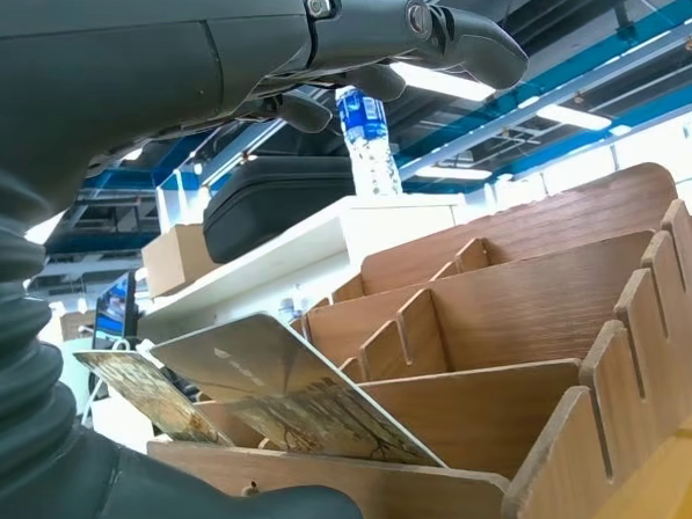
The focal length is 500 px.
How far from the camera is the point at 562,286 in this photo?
0.588 ft

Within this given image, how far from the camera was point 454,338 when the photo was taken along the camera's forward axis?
21.6 centimetres

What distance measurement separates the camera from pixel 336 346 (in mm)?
284

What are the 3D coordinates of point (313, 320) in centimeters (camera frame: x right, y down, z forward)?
(-1.8, 3.5, 29.5)

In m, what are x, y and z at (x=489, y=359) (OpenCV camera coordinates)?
(0.061, 0.042, 0.206)

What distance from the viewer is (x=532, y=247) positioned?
0.235 metres

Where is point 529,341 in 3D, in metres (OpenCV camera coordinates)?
(0.072, 0.032, 0.192)

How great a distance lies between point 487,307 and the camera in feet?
0.666

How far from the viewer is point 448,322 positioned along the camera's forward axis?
0.713 ft

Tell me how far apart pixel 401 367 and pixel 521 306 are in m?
0.054

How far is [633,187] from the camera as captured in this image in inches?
7.79

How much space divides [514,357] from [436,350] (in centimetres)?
3.4

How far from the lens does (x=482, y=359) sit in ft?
0.682

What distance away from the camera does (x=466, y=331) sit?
212mm
